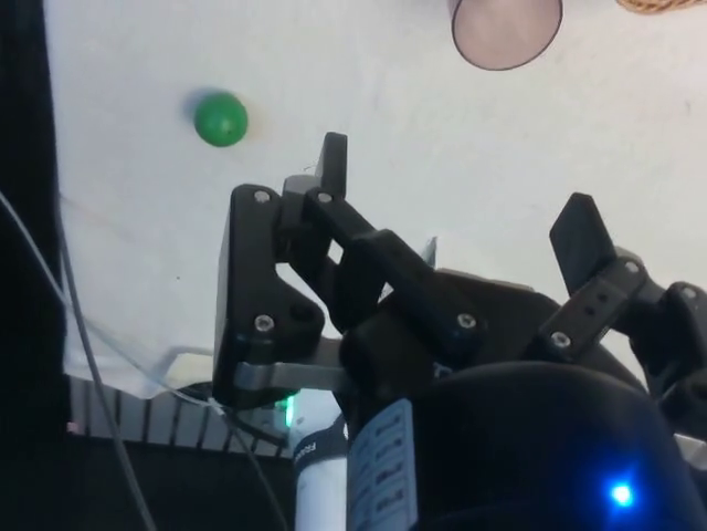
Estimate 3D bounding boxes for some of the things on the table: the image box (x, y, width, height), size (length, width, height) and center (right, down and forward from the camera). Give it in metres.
- green ball: [194, 93, 55, 54]; [0.042, 0.031, 0.042]; [-0.110, -0.125, 0.565] m

